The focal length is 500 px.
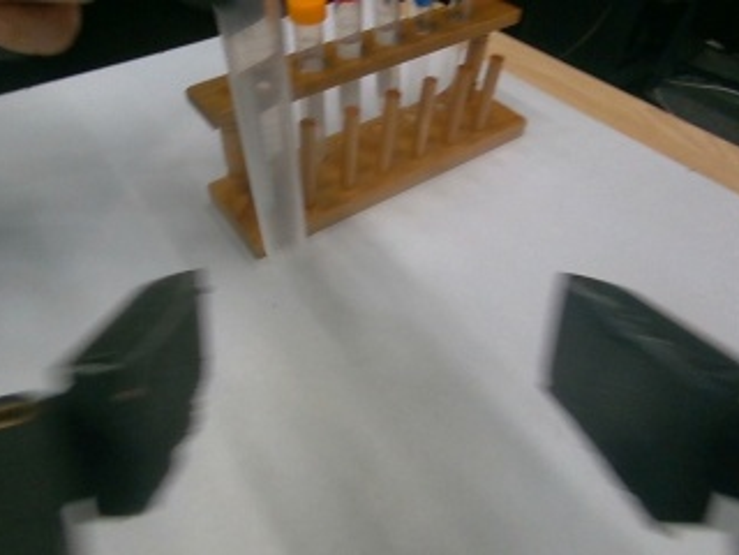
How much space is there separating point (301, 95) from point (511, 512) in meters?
0.236

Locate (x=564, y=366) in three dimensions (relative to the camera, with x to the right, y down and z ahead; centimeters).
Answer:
(3.4, 1.5, 9.0)

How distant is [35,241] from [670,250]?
405 millimetres

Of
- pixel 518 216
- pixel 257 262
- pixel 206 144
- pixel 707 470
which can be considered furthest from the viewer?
pixel 206 144

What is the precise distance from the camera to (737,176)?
42.1 centimetres

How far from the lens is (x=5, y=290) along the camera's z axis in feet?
0.908

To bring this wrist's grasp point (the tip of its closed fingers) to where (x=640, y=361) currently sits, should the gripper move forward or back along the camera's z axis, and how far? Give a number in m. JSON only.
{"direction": "back", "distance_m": 0.039}

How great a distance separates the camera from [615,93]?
0.497 m

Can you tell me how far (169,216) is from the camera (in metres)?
0.325

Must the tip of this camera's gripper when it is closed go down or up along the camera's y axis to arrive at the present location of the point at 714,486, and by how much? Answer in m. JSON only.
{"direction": "down", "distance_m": 0.017}

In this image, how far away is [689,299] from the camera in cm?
30.7

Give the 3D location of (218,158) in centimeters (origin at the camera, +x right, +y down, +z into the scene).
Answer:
(-11.4, -8.9, 36.9)

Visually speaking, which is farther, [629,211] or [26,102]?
[26,102]

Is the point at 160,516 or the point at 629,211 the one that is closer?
the point at 160,516

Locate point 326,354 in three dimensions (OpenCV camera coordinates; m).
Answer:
(-0.023, 0.041, 0.265)

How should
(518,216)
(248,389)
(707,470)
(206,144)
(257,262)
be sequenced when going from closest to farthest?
(707,470) < (248,389) < (257,262) < (518,216) < (206,144)

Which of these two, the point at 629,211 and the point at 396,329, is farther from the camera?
the point at 629,211

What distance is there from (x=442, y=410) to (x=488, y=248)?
119 mm

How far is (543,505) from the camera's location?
0.223 metres

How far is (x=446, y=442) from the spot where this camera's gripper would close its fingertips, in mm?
148

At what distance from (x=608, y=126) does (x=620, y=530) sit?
35.5 centimetres

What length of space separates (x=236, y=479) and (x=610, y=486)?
0.547 feet

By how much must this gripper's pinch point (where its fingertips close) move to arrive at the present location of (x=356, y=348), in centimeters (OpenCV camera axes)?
(-0.6, 2.9, 15.6)

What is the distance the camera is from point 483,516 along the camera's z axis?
0.716ft

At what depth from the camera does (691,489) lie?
0.224 feet

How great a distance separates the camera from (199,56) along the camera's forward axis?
18.50 inches

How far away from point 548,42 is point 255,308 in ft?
4.842
